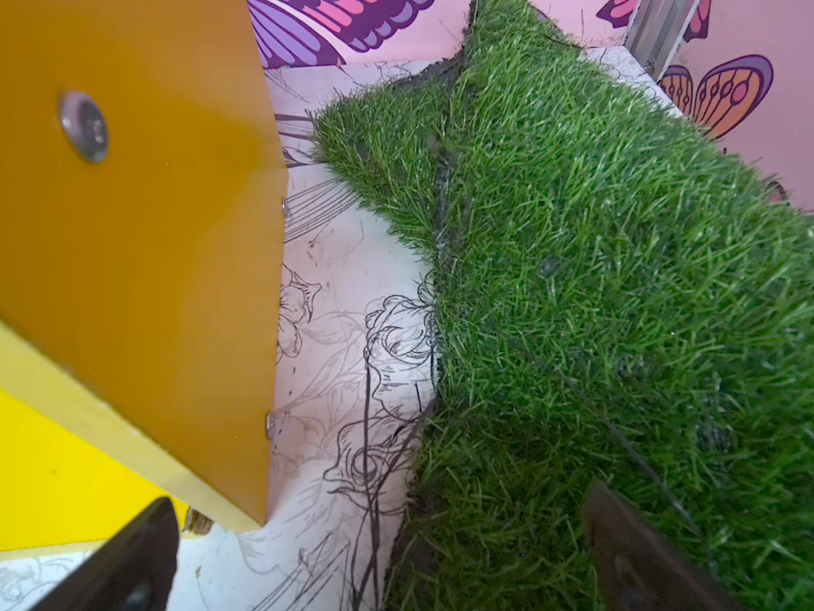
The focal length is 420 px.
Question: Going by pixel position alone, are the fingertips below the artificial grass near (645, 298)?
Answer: Yes.

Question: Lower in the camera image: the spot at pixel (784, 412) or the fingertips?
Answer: In the camera image, the fingertips appear lower than the spot at pixel (784, 412).

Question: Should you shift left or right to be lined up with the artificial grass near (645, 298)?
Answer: Looks like right.

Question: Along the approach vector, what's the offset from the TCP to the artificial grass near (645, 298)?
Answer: 62 mm more.

